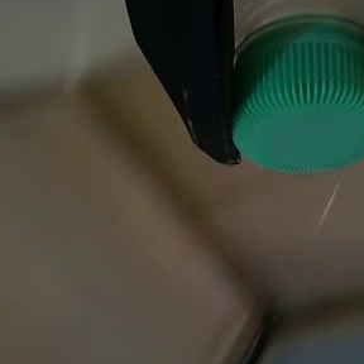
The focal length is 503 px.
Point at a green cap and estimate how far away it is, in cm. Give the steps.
Position in the image: (310, 101)
Endpoints: (310, 15), (310, 171)
Apparent span = 171 - 15 = 156 px
Actual span ≈ 2.6 cm
Depth = focal length * actual span / apparent span = 503 * 2.6 / 156 = 8.4 cm
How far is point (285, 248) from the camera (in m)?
0.85
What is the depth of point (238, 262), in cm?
89.0
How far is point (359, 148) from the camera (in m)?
0.09
